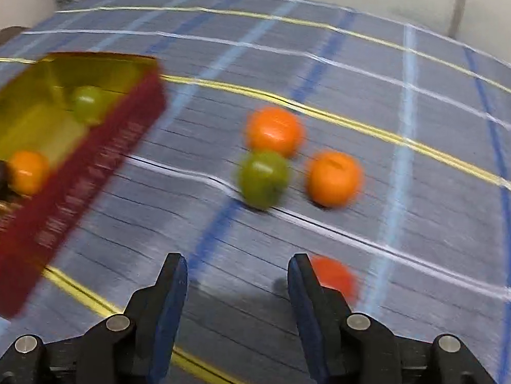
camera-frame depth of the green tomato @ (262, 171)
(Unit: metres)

Approximately 0.185 m

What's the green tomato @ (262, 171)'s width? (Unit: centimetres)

Approximately 3.1 cm

